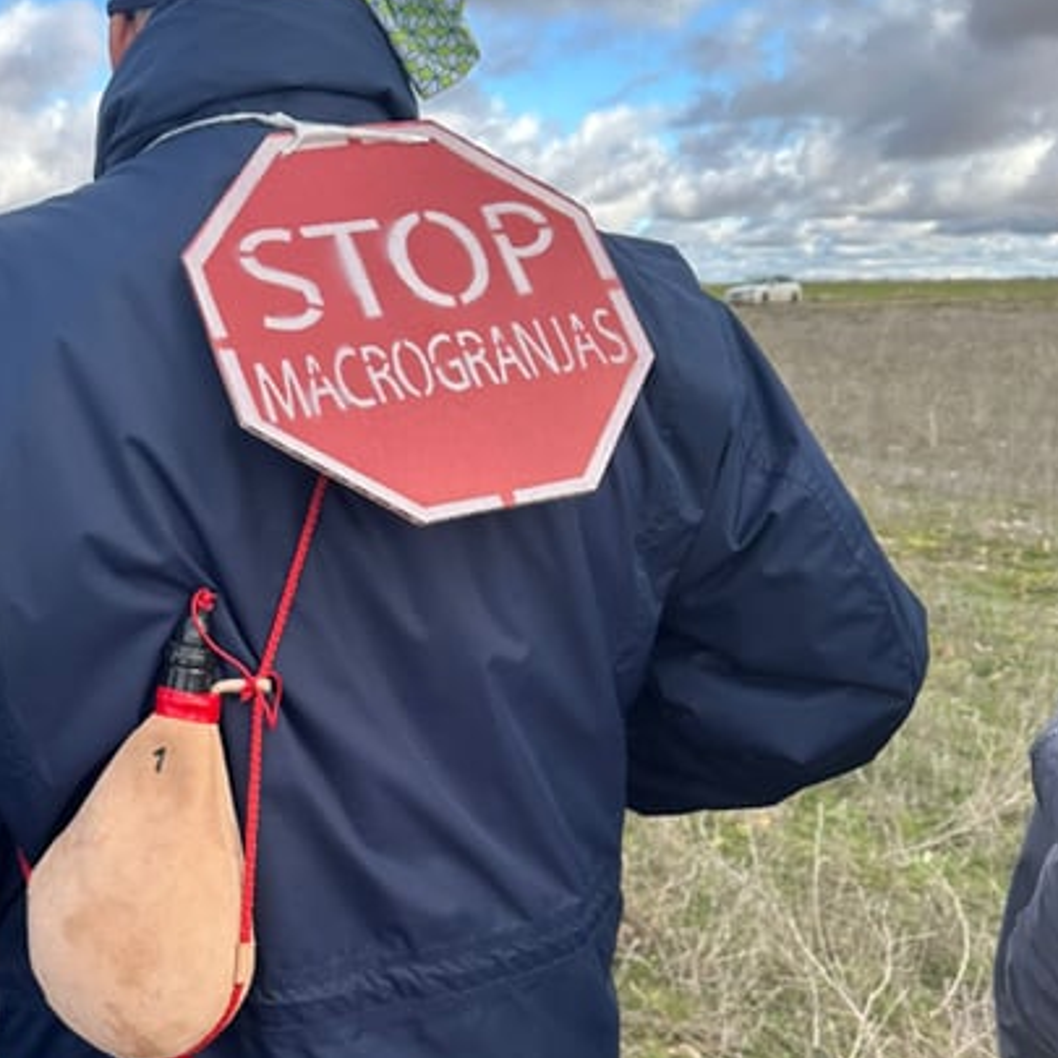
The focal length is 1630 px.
Please work out how wide the red and white stop sign located at (419, 320) is. (in millimetres) Answer: About 281 mm
How much jaw opening does the bota bag require? (in millimetres) Answer: About 119 mm
How far from the camera would you say the red and white stop sign located at (419, 320) is? (in millimetres) Answer: About 1004 mm
Estimate depth: the red braided cord located at (254, 761). (in millimetres) Answer: About 1000 mm
